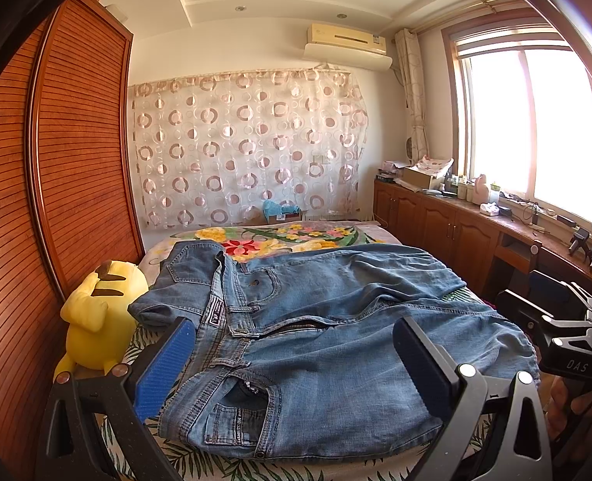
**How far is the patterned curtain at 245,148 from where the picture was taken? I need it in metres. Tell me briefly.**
1.86 metres from the camera.

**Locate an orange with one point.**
I can't tell, because I don't see any orange.

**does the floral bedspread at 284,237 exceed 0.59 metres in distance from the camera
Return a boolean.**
True

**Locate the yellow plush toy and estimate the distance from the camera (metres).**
102,315, 0.40 metres

